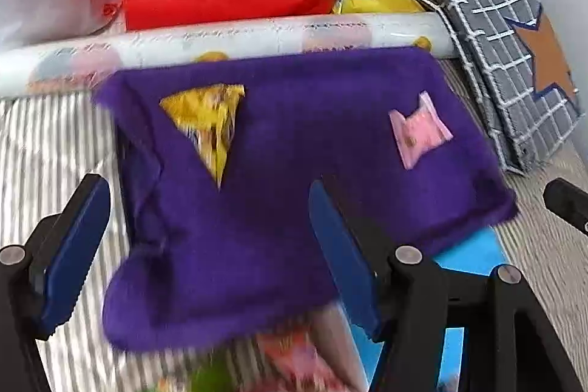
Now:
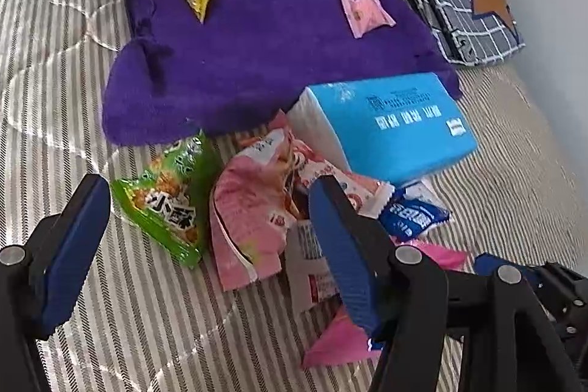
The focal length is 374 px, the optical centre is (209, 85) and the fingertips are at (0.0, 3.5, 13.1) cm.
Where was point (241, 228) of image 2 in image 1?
out of view
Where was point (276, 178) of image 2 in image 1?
out of view
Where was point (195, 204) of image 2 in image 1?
out of view
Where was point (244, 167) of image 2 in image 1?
out of view
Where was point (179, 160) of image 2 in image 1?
out of view
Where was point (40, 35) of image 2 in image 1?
[31, 208]
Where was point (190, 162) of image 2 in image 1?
out of view
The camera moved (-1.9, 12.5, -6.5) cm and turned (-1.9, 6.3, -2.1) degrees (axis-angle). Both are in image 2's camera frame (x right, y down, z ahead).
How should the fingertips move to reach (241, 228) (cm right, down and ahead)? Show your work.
Same point in image 1: out of view, so can't triangulate
Estimated depth ≈ 18.5 cm
Right of the camera ≈ 1.7 cm
Down from the camera ≈ 7.5 cm
Offset = (right, down, depth) − fingertips = (1.7, 7.5, 18.5) − (0.0, 3.5, 13.1) = (1.7, 4.0, 5.4) cm
Between the fingers? no
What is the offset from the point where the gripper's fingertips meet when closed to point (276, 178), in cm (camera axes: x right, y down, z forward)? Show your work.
Same point in image 1: out of view, so can't triangulate
Estimated depth ≈ 19.4 cm
Right of the camera = (x − centre x) × depth ÷ focal length = (276 − 209) × 19.4 ÷ 374 = 3.5 cm
Down from the camera = (y − centre y) × depth ÷ focal length = (178 − 85) × 19.4 ÷ 374 = 4.8 cm
Offset = (right, down, depth) − fingertips = (3.5, 4.8, 19.4) − (0.0, 3.5, 13.1) = (3.5, 1.3, 6.3) cm
Between the fingers? no
